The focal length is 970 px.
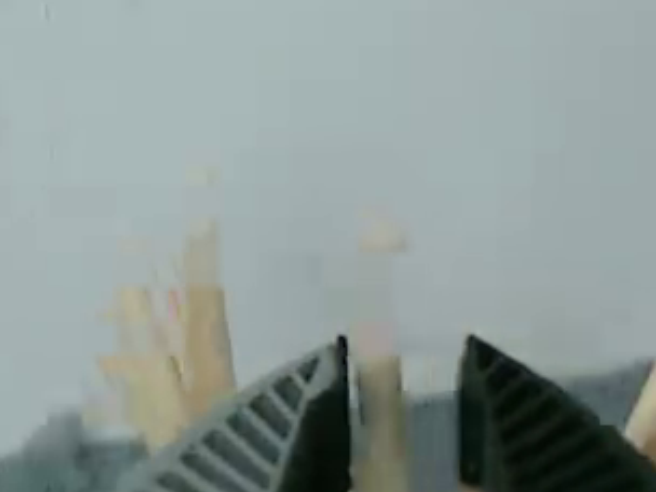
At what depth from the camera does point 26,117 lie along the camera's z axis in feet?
1.241

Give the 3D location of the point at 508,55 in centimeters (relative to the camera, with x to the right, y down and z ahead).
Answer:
(7.4, -7.8, 39.1)

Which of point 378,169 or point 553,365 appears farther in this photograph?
point 553,365

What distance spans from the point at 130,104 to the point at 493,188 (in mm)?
157

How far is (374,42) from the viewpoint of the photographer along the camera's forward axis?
377 mm

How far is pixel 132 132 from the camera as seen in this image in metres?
0.385

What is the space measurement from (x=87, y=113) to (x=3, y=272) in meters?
0.080

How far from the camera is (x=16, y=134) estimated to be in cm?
38.2

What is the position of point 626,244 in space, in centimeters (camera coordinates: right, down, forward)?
(14.2, 0.0, 45.4)

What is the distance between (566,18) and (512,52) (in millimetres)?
26

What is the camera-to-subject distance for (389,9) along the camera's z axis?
0.371 meters

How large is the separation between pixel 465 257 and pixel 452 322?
0.038m

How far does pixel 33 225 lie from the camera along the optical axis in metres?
0.402

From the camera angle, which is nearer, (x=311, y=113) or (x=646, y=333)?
(x=311, y=113)

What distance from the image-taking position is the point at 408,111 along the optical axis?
1.300 ft

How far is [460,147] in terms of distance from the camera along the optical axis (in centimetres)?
41.0

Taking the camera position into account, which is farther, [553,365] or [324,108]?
[553,365]
